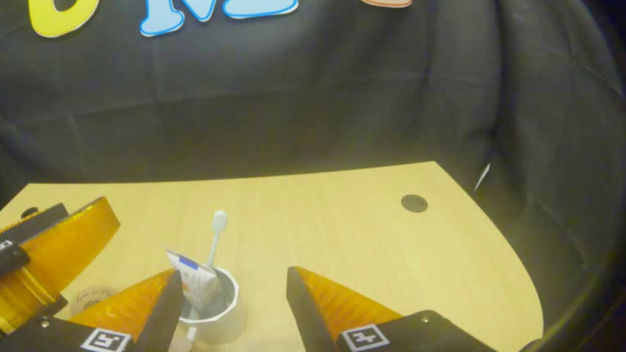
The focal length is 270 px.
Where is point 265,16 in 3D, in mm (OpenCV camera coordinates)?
(-72, -365, 444)

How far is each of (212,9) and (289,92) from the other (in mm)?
266

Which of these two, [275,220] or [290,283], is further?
[275,220]

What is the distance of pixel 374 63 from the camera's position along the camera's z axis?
527 millimetres

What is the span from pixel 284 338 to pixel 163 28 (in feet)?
2.182

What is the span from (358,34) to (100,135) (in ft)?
2.255

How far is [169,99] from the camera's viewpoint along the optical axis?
1.666ft

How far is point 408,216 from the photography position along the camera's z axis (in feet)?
1.464

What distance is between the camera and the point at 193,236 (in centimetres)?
38.7

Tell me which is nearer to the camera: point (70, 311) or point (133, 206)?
point (70, 311)

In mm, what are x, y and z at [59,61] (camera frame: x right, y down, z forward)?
(-611, -333, 376)

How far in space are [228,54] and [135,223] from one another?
16.79 inches

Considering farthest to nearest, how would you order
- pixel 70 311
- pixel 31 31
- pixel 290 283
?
1. pixel 31 31
2. pixel 70 311
3. pixel 290 283

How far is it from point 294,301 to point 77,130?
2.393 feet

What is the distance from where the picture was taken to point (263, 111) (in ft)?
1.815

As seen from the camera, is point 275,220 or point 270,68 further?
point 270,68

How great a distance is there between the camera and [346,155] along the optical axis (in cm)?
63.8

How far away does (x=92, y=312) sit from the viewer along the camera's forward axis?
0.226 feet

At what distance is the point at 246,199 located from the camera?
19.16 inches

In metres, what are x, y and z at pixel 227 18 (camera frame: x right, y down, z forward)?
(-0.151, -0.366, 0.436)

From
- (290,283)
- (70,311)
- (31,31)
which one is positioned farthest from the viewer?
(31,31)

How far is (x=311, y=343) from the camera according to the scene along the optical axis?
3.66 inches

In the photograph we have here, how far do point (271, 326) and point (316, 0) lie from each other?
62.7 cm
